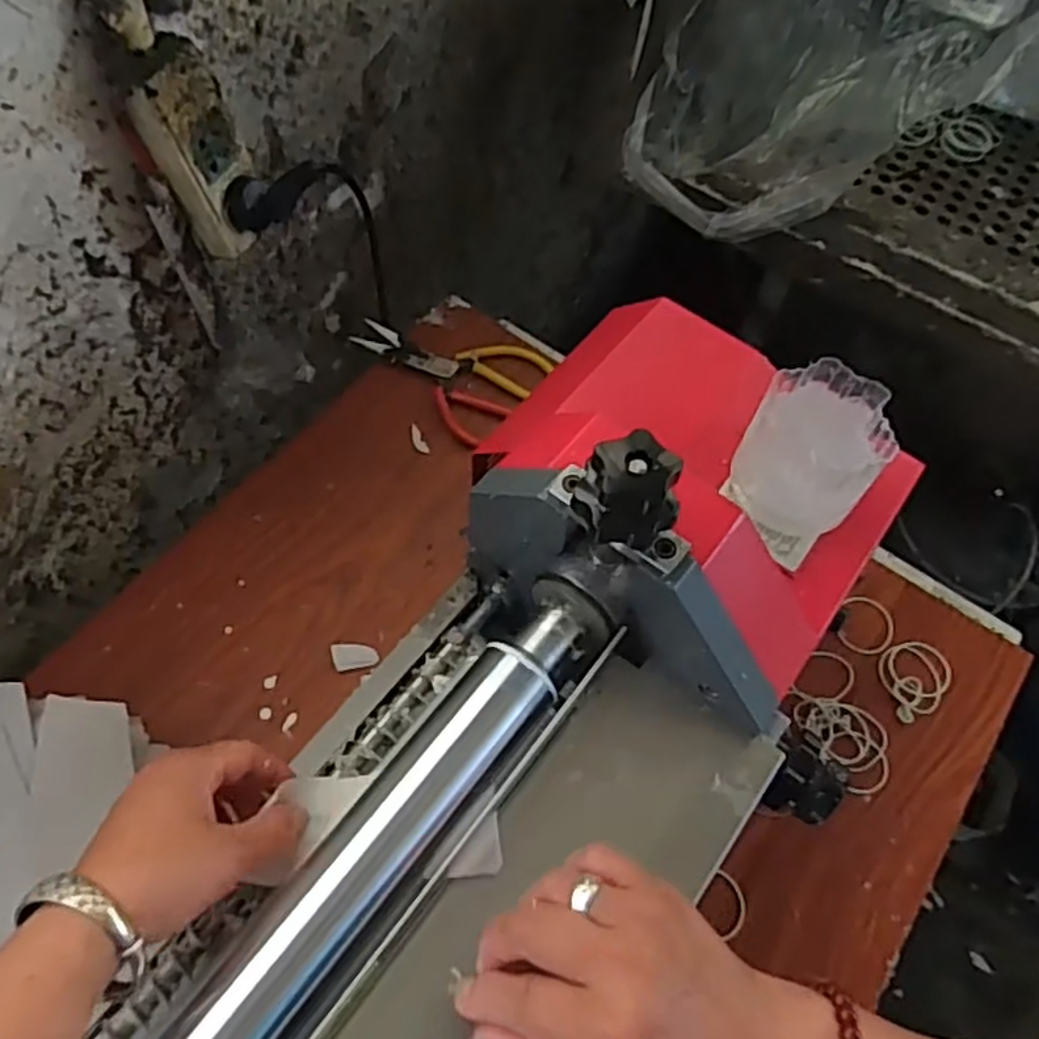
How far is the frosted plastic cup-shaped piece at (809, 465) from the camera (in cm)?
47.5
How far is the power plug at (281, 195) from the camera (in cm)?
58.5
